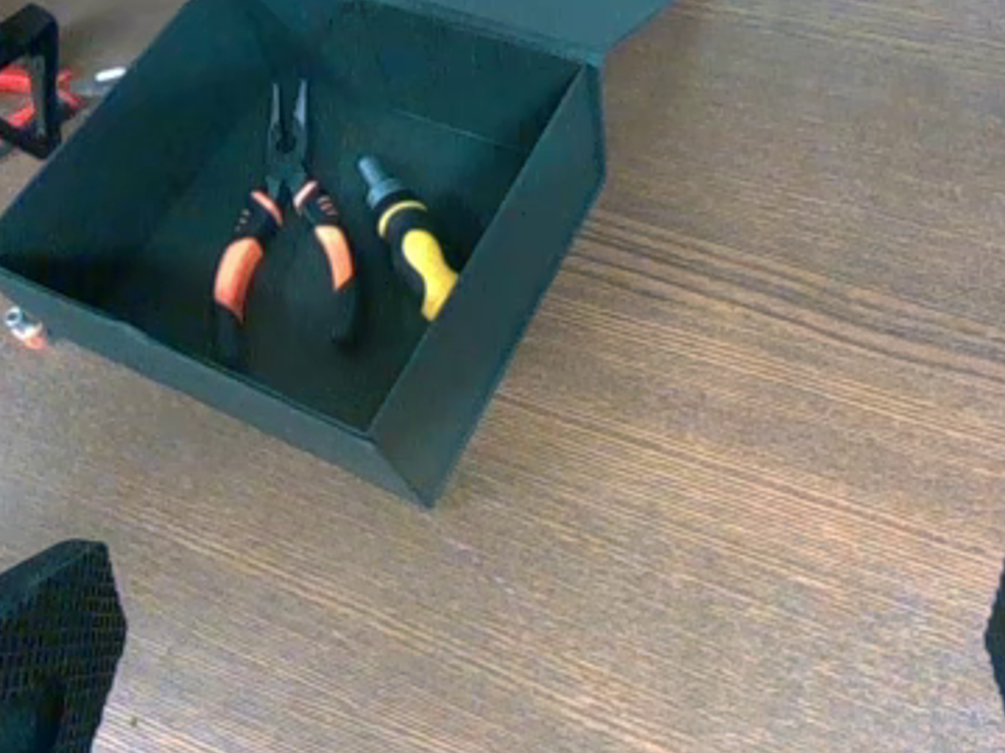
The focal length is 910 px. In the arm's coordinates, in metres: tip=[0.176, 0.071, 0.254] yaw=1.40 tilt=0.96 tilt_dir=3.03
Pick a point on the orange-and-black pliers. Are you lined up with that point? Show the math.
Orange-and-black pliers: at (291, 191)
Going straight down, the gripper lands at: (621, 735)
Gap right in the image ~ -0.154 m
Gap up in the image ~ 0.237 m
Image right, in the arm's axes = (cos(yaw), sin(yaw)) = (cos(1.40), sin(1.40)) = (0.170, 0.985)
Image up, in the arm's axes = (-sin(yaw), cos(yaw)) = (-0.985, 0.170)
Move = gap right * image right + gap up * image up = -0.154 * (0.170, 0.985) + 0.237 * (-0.985, 0.170) = (-0.260, -0.111) m
New position = tip + move = (0.176, 0.071) + (-0.260, -0.111) = (-0.084, -0.040) m
Length of the move = sqrt((-0.260)**2 + (-0.111)**2) = 0.283 m
Lined up (within 0.02 m)? 0.283 >= 0.02, so no
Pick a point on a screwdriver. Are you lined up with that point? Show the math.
Screwdriver: at (403, 218)
Going straight down, the gripper lands at: (621, 735)
Gap right in the image ~ -0.092 m
Gap up in the image ~ 0.207 m
Image right, in the arm's axes = (cos(yaw), sin(yaw)) = (cos(1.40), sin(1.40)) = (0.170, 0.985)
Image up, in the arm's axes = (-sin(yaw), cos(yaw)) = (-0.985, 0.170)
Move = gap right * image right + gap up * image up = -0.092 * (0.170, 0.985) + 0.207 * (-0.985, 0.170) = (-0.220, -0.055) m
New position = tip + move = (0.176, 0.071) + (-0.220, -0.055) = (-0.044, 0.016) m
Length of the move = sqrt((-0.220)**2 + (-0.055)**2) = 0.227 m
Lined up (within 0.02 m)? 0.227 >= 0.02, so no
